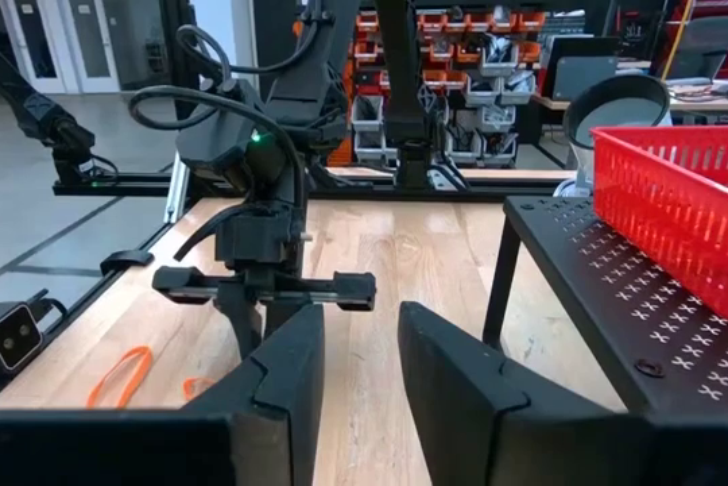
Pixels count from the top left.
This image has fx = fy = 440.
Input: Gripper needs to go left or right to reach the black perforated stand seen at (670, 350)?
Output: right
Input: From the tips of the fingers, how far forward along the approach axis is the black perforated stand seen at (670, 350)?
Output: 5.4cm more.
